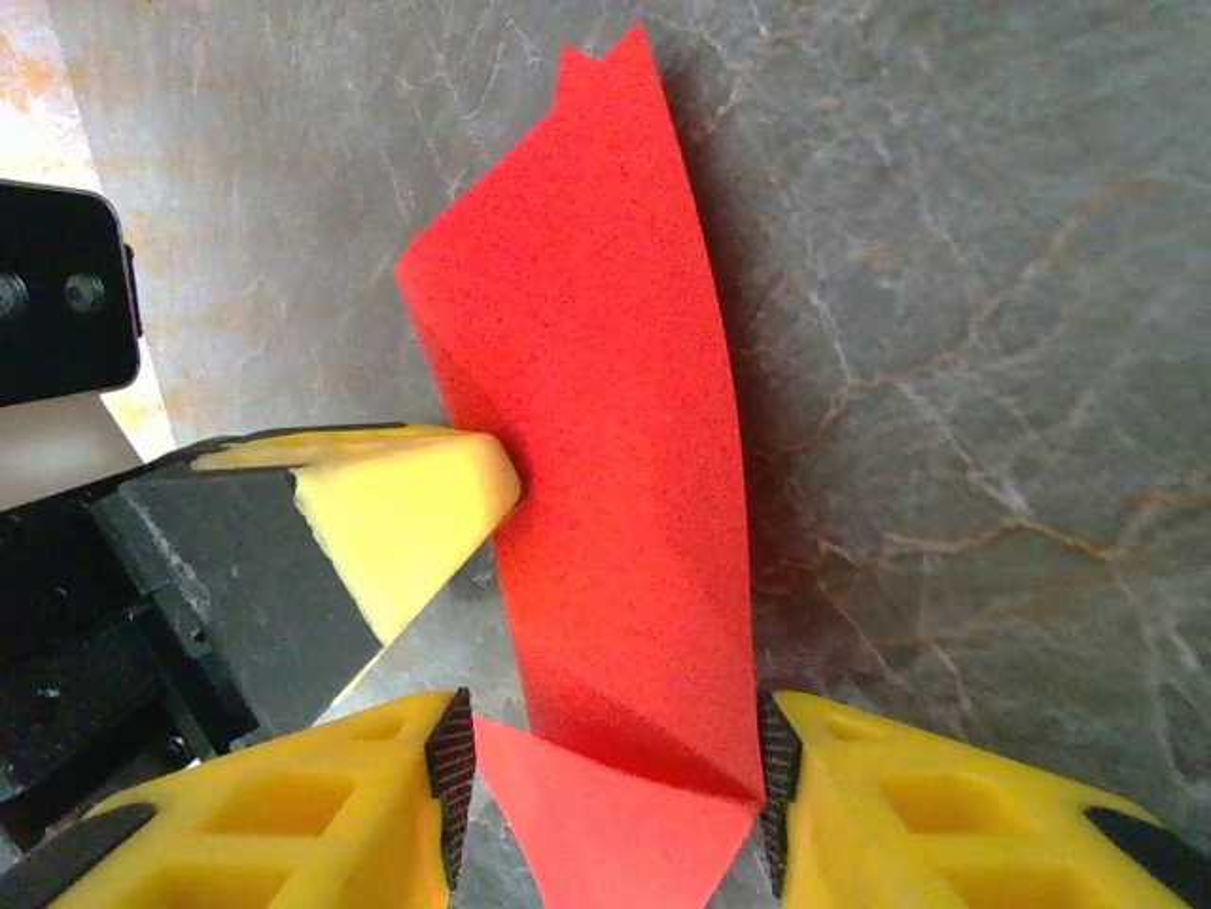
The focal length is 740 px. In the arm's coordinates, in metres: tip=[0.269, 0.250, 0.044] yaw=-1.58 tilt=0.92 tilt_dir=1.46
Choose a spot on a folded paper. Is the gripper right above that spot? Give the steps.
Folded paper: pixel (606, 436)
Going straight down, the gripper lands at: (752, 652)
Offset right in the image ≈ -0.032 m
Offset up in the image ≈ 0.025 m
Image right, in the arm's axes = (cos(yaw), sin(yaw)) = (cos(-1.58), sin(-1.58)) = (-0.009, -1.000)
Image up, in the arm's axes = (-sin(yaw), cos(yaw)) = (1.000, -0.009)
Move = offset right × image right + offset up × image up = -0.032 × (-0.009, -1.000) + 0.025 × (1.000, -0.009) = (0.025, 0.032) m
New position = tip + move = (0.269, 0.250) + (0.025, 0.032) = (0.294, 0.282) m
Length of the move = √(0.025² + 0.032²) = 0.041 m
Lined up (within 0.02 m)? 0.041 ≥ 0.02, so no
